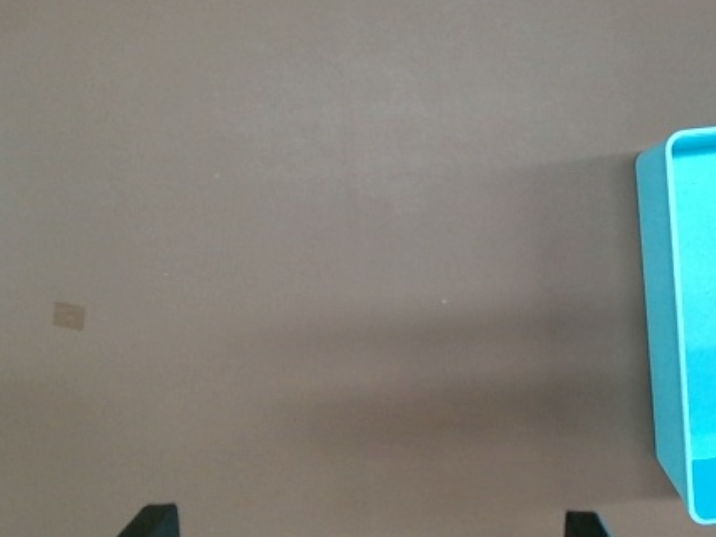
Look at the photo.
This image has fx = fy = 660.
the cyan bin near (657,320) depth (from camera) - 556 mm.
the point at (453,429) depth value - 618 mm.
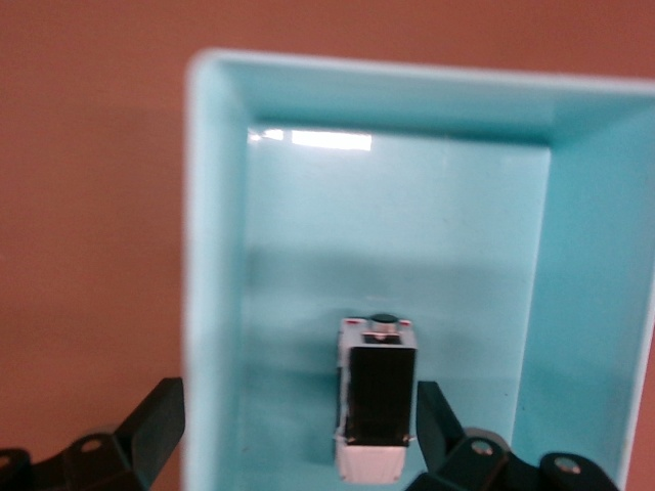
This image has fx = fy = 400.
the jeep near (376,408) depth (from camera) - 259 mm.
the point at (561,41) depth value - 286 mm.
